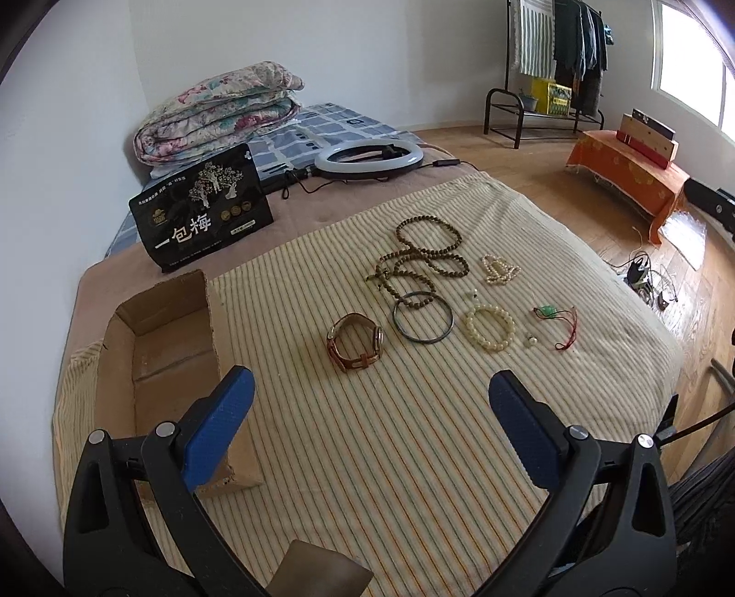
depth reading for the brown beads at x=425, y=257:
36.6 cm
direct distance the box at x=158, y=368–the brown beads at x=425, y=257:
37.9 cm
Distance (the striped cloth at x=367, y=459, point x=375, y=315):
15.8 cm
farther from viewpoint the striped cloth at x=367, y=459 vs the box at x=158, y=368:
the box
